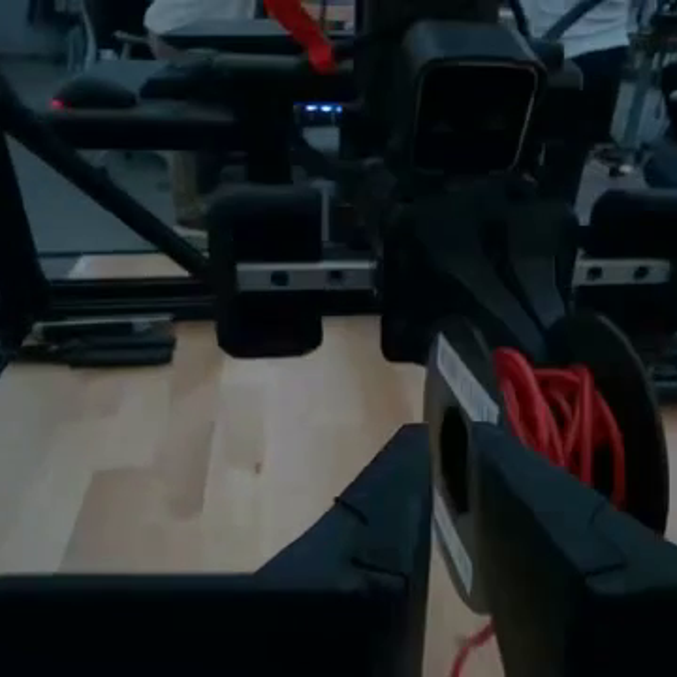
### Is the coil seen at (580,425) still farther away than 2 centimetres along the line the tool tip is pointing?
yes

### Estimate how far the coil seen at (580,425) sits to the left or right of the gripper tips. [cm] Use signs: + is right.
3.5

